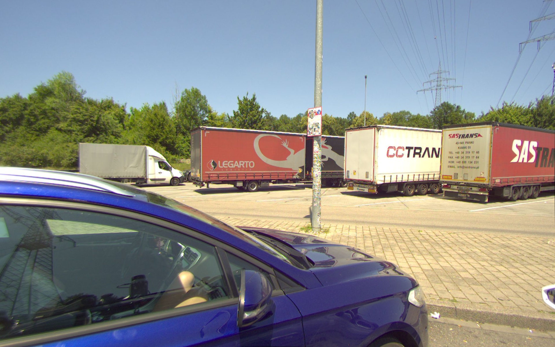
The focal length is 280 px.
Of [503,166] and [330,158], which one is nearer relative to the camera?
[503,166]

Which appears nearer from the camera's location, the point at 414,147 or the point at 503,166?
the point at 503,166

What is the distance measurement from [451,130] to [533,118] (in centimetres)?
3069

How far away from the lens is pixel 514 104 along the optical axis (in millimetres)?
38476

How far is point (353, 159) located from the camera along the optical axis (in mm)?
17126

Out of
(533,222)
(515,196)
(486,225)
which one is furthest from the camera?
(515,196)

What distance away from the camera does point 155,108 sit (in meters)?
37.8

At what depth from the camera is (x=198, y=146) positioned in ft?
57.0

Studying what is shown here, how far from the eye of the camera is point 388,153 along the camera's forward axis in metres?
16.3

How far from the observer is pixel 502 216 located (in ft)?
33.0

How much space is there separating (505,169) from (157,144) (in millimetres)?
31758

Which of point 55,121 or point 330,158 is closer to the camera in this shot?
point 330,158

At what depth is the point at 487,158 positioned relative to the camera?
1413 cm

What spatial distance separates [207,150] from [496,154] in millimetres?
15887

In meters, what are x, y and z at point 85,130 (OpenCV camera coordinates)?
(-24.37, -5.44, 35.83)

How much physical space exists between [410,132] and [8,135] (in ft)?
154

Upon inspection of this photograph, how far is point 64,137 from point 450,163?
4076 cm

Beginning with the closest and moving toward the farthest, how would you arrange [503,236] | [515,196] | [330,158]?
[503,236] → [515,196] → [330,158]

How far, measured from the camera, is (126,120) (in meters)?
43.1

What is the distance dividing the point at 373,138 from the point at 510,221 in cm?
793

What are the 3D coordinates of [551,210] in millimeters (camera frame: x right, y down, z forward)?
(11582, 1418, 12142)

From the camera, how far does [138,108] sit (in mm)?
44997

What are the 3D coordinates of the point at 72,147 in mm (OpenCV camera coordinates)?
(-21020, -2798, 28952)
